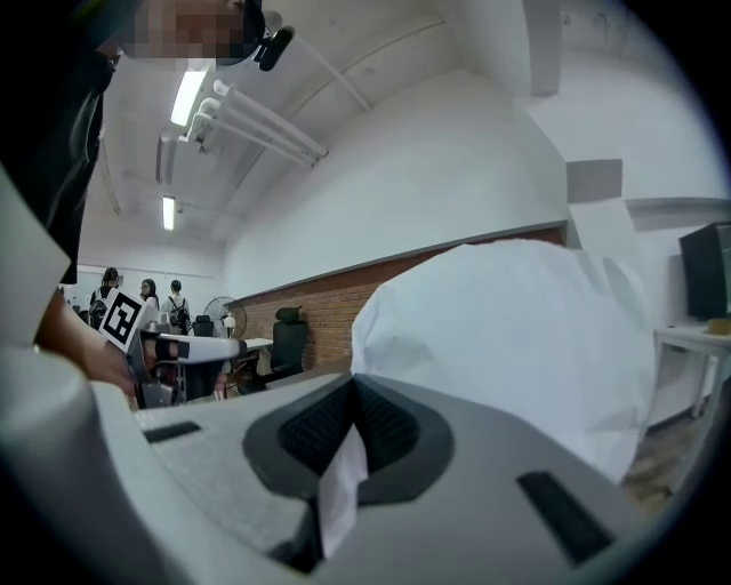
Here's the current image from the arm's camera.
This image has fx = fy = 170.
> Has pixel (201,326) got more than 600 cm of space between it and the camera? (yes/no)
no
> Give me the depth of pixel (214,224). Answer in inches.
119.7
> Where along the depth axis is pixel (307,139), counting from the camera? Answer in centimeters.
142.2
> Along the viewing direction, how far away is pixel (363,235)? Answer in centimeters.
126.6
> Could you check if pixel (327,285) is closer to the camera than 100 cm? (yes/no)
no
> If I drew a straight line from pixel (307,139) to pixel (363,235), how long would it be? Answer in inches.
51.1
